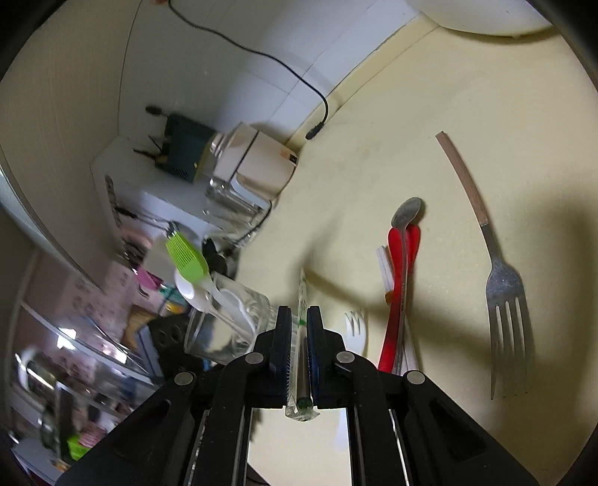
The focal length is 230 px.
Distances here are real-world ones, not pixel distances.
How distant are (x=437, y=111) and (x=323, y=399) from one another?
0.28 meters

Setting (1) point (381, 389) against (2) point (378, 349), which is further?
(2) point (378, 349)

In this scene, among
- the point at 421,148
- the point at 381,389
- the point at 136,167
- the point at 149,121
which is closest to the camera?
the point at 381,389

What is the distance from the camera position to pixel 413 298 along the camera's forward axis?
14.6 cm

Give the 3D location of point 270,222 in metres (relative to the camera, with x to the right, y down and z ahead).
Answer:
(-0.062, -0.079, 0.556)

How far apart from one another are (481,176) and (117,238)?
1501mm

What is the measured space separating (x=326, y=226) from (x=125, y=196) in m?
0.79

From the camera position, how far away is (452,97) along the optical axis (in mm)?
166

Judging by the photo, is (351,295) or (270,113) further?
(270,113)

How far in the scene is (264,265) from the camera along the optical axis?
460 millimetres

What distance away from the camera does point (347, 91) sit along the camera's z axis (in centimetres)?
43.6

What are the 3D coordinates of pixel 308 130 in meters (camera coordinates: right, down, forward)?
(0.033, -0.336, 0.555)

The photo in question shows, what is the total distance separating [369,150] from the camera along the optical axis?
28.8 cm

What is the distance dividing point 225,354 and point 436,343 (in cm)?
18.7

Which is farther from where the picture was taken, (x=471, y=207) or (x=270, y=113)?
(x=270, y=113)

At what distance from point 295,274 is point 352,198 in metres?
0.13

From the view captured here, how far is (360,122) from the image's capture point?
352 mm

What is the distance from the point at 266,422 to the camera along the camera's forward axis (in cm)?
21.9

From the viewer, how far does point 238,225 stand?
0.63 meters

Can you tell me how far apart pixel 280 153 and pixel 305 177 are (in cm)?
12.7

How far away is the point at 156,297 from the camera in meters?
1.36

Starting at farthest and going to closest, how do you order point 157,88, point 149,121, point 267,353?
point 149,121 > point 157,88 > point 267,353

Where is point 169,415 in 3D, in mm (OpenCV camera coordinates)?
(-37, 47, 48)
